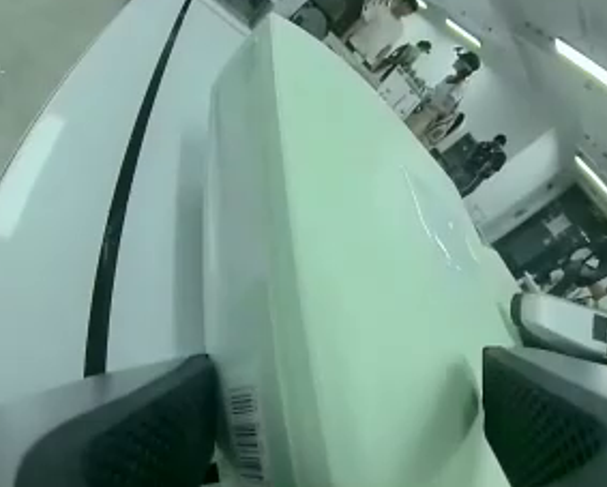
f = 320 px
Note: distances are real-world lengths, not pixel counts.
point (x=121, y=301) to point (x=172, y=119) straight line = 14.1 centimetres
point (x=86, y=226) to point (x=533, y=18) straight line = 498.3 centimetres
point (x=543, y=3) to point (x=91, y=176) straight line = 450.8 centimetres
camera range to point (x=533, y=18) = 290.9 centimetres
d_depth(point (x=543, y=3), point (x=172, y=119)) = 224.0 centimetres
sensor-to-point (x=121, y=301) distance = 13.2 centimetres
measured depth of point (x=91, y=176) = 14.8 centimetres
point (x=86, y=226) z distance from camera = 13.6 centimetres
